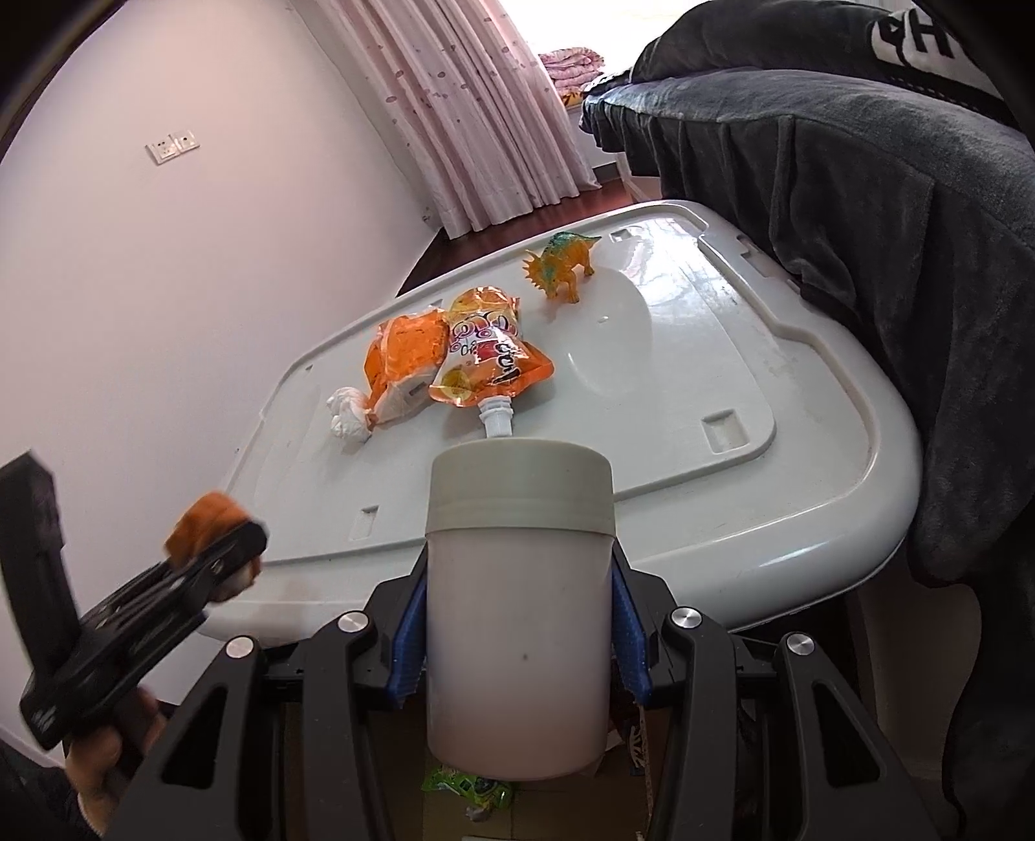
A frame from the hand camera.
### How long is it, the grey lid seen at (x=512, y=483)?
Approximately 4.5 centimeters

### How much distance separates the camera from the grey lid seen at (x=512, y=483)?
Approximately 8.8 centimeters

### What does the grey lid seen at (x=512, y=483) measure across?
Approximately 2.0 centimeters

